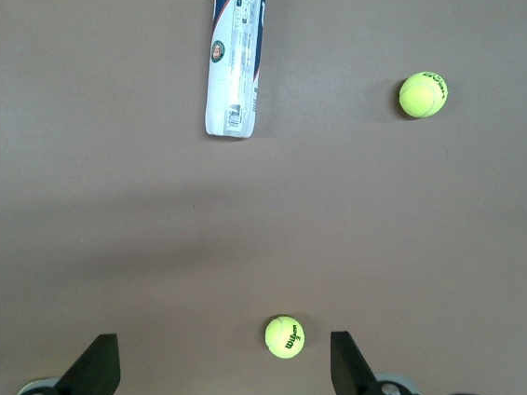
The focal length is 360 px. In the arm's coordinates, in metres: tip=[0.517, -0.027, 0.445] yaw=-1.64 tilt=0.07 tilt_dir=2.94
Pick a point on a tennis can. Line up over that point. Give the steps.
Tennis can: at (235, 59)
Where the gripper would land: (242, 193)
Gap right in the image ≈ -0.006 m
Gap up in the image ≈ 0.201 m
Image right, in the arm's axes = (cos(yaw), sin(yaw)) = (cos(-1.64), sin(-1.64)) = (-0.069, -0.998)
Image up, in the arm's axes = (-sin(yaw), cos(yaw)) = (0.998, -0.069)
Move = gap right × image right + gap up × image up = -0.006 × (-0.069, -0.998) + 0.201 × (0.998, -0.069) = (0.201, -0.008) m
New position = tip + move = (0.517, -0.027) + (0.201, -0.008) = (0.718, -0.035) m
Length of the move = √(0.201² + (-0.008)²) = 0.201 m
Lined up to begin with (within 0.02 m)? 0.201 ≥ 0.02, so no
